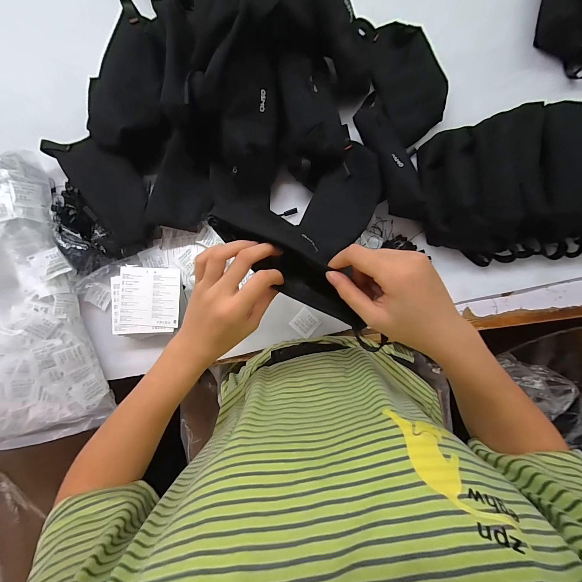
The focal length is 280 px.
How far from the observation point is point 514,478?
0.251 m

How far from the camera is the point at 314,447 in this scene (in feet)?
0.752

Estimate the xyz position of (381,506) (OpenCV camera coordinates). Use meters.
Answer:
(0.061, 0.144, 0.184)

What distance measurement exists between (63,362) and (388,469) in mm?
474

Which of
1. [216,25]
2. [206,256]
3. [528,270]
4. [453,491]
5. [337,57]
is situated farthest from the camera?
[528,270]

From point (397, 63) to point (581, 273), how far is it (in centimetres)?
44.4

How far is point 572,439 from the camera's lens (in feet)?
2.596

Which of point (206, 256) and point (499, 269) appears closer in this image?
point (206, 256)

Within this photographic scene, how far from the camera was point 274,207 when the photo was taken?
46.6 cm

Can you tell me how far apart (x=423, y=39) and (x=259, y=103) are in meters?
0.289

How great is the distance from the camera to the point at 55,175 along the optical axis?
0.493 metres

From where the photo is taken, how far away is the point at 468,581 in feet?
0.479

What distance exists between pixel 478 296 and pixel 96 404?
649mm

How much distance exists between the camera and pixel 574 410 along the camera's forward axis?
79.5 cm

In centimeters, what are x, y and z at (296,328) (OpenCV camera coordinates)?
(0.9, 6.1, 45.5)

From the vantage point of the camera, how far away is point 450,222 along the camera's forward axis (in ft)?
1.339

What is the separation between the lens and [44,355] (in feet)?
1.342

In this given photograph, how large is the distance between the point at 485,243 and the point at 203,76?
446 millimetres

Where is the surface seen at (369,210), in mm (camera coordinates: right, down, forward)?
(115, -119, 406)

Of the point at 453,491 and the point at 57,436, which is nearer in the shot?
the point at 453,491

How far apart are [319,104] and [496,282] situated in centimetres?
38.6

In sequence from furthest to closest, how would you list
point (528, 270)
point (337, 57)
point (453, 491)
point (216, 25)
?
point (528, 270) > point (337, 57) > point (216, 25) > point (453, 491)

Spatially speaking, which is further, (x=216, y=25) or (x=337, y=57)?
(x=337, y=57)
